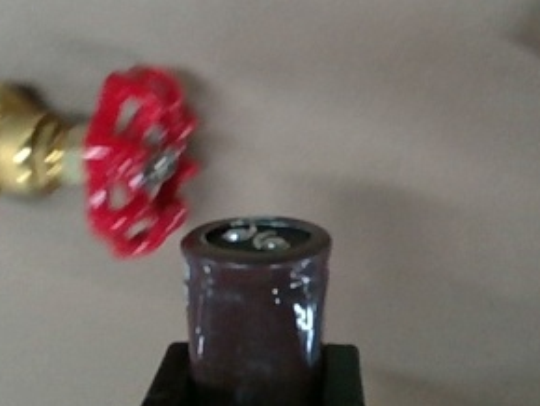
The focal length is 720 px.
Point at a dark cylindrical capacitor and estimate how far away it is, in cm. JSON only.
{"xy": [256, 375], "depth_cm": 13.6}
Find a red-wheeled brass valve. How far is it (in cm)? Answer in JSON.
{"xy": [140, 159], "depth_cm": 18.3}
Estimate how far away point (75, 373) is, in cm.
24.9
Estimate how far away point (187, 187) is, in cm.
22.6
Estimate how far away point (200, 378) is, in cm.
14.1
